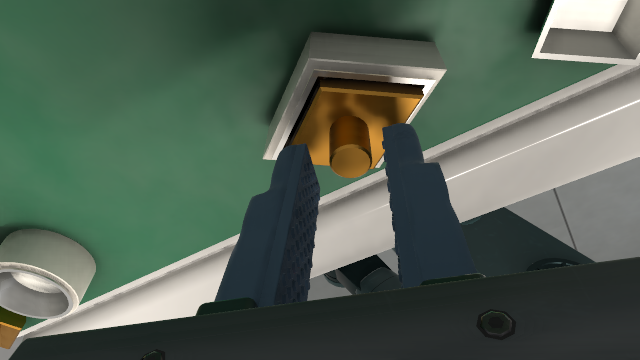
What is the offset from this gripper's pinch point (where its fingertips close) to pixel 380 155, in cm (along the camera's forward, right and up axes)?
(1.9, 1.4, 0.2)

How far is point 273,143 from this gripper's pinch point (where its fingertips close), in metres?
0.040

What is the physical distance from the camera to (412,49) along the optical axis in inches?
6.57

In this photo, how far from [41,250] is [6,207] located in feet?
0.102

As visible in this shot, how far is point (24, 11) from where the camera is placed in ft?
0.559

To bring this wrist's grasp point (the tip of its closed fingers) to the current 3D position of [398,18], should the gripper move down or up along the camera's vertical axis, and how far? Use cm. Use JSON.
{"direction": "up", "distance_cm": 5.6}

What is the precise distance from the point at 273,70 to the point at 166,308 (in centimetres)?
22.3

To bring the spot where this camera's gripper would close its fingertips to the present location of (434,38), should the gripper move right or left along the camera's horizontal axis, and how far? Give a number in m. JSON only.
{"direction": "right", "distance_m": 0.036}

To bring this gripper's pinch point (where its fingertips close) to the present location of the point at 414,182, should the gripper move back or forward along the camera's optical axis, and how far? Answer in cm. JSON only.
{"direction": "back", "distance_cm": 4.2}

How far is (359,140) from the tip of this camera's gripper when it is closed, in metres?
0.008

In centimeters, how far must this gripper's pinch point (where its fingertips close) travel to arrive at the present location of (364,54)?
4.0

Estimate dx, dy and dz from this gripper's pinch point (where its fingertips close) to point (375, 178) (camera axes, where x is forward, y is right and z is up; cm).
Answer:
(8.1, 2.0, -0.7)

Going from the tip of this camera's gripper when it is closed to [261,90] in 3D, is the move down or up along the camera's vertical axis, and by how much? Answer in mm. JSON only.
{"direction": "up", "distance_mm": 32}

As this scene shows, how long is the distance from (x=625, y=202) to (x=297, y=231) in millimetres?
1613

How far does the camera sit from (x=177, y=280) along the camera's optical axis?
309mm

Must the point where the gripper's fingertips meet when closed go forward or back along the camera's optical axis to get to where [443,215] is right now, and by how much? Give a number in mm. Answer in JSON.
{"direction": "back", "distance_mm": 56}

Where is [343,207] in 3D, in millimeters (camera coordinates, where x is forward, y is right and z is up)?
(261, 14, -17)

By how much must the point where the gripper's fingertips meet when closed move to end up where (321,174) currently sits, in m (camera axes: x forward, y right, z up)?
(0.069, -0.010, -0.005)

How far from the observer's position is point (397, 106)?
15.6cm

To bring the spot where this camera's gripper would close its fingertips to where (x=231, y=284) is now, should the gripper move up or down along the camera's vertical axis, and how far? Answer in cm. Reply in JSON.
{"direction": "down", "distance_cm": 3.1}
